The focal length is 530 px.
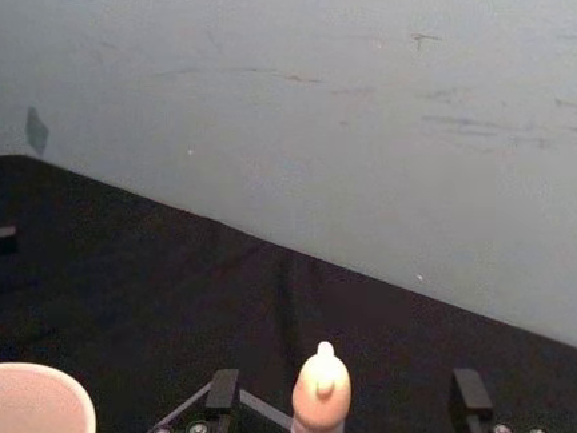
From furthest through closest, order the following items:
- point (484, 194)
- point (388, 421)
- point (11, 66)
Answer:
1. point (11, 66)
2. point (484, 194)
3. point (388, 421)

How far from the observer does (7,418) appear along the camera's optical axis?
0.302 metres

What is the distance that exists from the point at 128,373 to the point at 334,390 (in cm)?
28.4

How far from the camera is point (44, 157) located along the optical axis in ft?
2.687

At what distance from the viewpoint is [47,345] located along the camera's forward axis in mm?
424

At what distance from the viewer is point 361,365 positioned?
0.384m

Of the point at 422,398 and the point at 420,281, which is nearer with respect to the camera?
the point at 422,398

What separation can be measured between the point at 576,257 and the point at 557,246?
1.5 cm

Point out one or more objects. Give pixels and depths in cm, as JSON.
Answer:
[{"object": "stirring spoon", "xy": [321, 413], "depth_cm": 14.6}]

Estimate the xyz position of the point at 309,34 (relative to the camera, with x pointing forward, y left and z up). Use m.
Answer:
(0.449, -0.018, 0.156)

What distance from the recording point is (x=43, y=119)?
782 millimetres

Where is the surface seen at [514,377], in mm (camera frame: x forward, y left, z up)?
(364, -162, -115)

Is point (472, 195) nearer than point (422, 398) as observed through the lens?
No

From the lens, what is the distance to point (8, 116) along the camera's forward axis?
0.845 metres

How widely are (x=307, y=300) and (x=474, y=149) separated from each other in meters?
0.189

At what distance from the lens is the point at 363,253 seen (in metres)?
0.500

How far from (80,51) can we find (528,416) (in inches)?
24.60

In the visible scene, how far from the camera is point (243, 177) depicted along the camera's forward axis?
566mm
